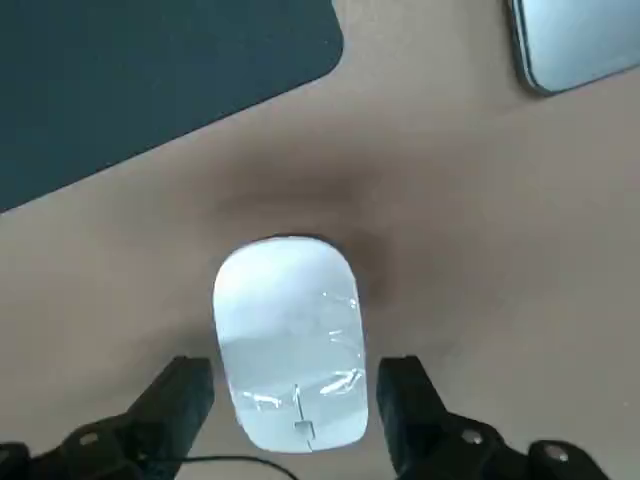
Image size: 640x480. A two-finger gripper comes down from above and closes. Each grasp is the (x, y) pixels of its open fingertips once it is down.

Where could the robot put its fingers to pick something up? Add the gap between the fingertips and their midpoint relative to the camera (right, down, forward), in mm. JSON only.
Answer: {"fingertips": [[203, 347], [387, 331]], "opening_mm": 81, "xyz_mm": [-12, 42, 170]}

